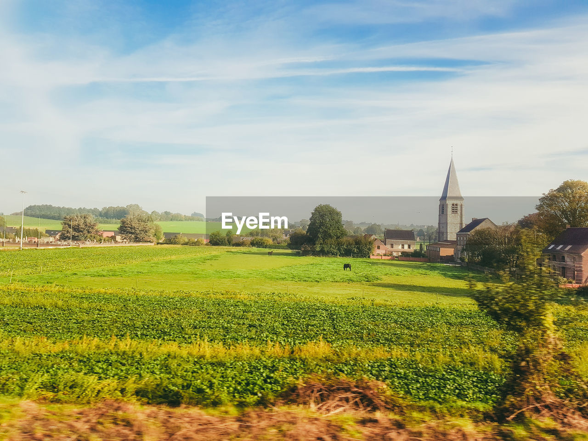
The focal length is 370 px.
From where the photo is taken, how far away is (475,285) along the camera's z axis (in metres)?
9.91

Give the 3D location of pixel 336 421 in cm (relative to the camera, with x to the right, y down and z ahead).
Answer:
(89, 425, 786)

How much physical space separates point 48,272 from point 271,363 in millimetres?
42996

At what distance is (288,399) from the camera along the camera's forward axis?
948 centimetres

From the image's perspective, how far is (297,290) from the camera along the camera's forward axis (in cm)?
3803

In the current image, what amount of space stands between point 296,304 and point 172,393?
19108mm

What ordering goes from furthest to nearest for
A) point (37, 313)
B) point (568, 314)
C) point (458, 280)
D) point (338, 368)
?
point (458, 280)
point (37, 313)
point (568, 314)
point (338, 368)

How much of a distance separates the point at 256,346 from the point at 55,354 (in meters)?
7.49

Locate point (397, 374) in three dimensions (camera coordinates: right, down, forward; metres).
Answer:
(3.41, 5.07, 12.27)

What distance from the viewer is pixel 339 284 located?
44500 mm

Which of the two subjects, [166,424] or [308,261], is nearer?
[166,424]

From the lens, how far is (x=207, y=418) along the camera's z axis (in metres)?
7.89

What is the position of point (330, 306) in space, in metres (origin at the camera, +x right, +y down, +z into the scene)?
(2.70, 6.46, 27.98)

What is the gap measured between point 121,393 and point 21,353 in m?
6.34

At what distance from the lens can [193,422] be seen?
758 cm

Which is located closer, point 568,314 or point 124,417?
point 124,417

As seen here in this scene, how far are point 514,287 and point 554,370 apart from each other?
204 centimetres

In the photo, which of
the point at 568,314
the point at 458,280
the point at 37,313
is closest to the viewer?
the point at 568,314

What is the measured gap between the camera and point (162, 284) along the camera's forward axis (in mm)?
39219

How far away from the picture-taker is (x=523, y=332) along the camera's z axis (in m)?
9.09

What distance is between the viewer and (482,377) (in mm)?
12328

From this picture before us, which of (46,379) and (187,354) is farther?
(187,354)

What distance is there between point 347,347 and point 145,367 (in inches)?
331
